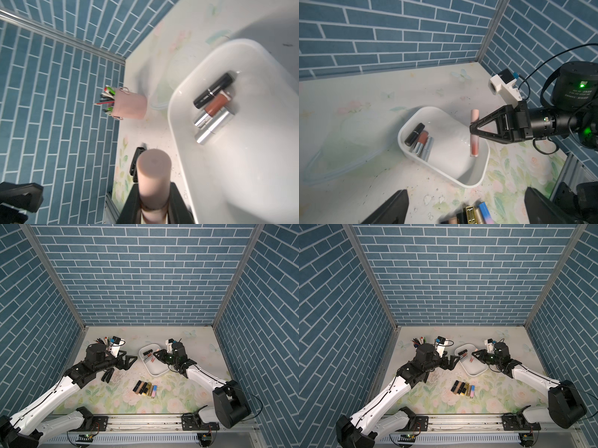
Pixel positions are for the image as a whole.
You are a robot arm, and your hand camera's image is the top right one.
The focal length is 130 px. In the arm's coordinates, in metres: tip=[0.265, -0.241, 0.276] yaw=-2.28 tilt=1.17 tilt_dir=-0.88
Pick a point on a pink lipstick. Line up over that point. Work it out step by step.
Pink lipstick: pixel (474, 145)
Going straight down, the gripper lands at: (423, 215)
Error right in the picture ≈ 0.060 m
Error up in the picture ≈ 0.099 m
Picture right, in the arm's axes = (cos(yaw), sin(yaw)) = (cos(-2.28), sin(-2.28)) = (-0.651, -0.759)
Picture up, in the arm's axes = (-sin(yaw), cos(yaw)) = (0.759, -0.651)
Move = error right × picture right + error up × picture up = 0.060 × (-0.651, -0.759) + 0.099 × (0.759, -0.651) = (0.036, -0.110) m
Target = tip + move = (0.265, -0.241) + (0.036, -0.110) = (0.301, -0.351) m
Length of the move = √(0.036² + (-0.110)²) = 0.116 m
Lined up before the move (within 0.02 m)? 0.116 ≥ 0.02, so no
